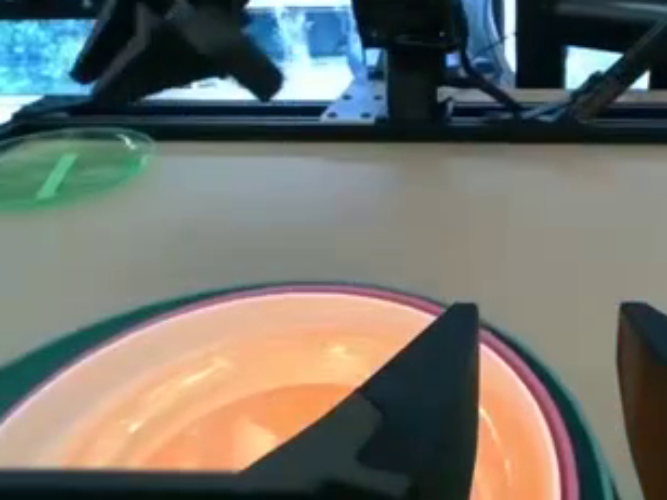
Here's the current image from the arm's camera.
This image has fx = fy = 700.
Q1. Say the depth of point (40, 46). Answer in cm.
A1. 327.7

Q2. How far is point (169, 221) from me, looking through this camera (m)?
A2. 0.521

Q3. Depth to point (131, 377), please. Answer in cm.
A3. 29.2

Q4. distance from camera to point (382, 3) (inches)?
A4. 22.4

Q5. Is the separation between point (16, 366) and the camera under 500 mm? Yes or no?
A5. yes

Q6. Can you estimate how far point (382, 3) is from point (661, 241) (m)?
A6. 0.299

